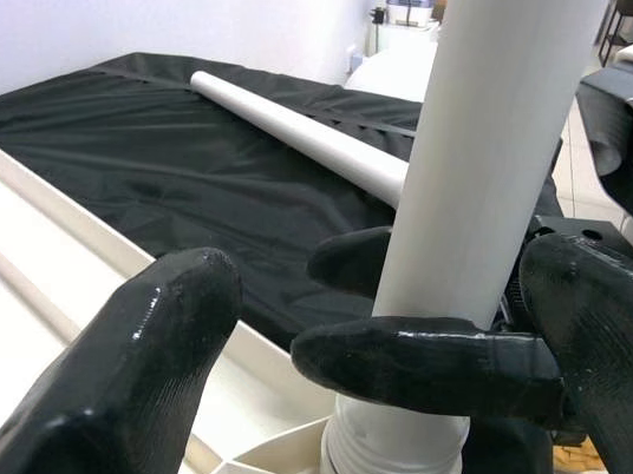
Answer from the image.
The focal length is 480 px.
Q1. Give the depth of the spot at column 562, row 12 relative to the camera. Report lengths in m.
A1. 0.096 m.

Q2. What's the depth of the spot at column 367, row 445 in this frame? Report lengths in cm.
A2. 16.7 cm.

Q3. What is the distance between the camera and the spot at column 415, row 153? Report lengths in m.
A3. 0.127 m.

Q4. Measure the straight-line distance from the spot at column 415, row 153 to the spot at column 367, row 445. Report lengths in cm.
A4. 10.3 cm.

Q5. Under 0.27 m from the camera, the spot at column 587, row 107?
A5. Yes.

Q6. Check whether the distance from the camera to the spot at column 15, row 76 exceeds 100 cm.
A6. No.

